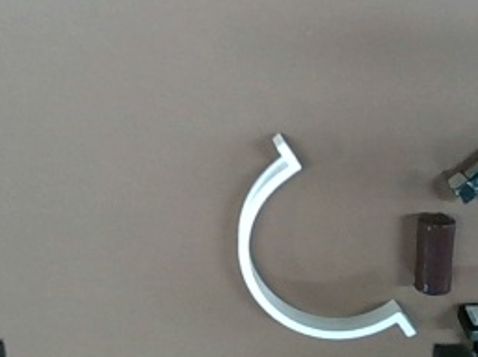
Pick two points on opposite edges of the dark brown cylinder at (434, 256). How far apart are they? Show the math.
Real span ~ 6.6 cm
Endpoints: (433, 294), (436, 213)
Span in pixels = sqrt((436 - 433)**2 + (294 - 213)**2) = 81 px
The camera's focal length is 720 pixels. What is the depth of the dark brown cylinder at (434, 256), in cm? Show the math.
Depth = focal length * real span / span in pixels = 720 * 6.6 / 81 = 58.7 cm
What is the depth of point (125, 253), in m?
0.585
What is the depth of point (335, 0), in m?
0.551
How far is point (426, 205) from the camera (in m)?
0.591
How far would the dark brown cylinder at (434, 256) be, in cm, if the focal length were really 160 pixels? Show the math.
Depth = focal length * real span / span in pixels = 160 * 6.6 / 81 = 13.0 cm
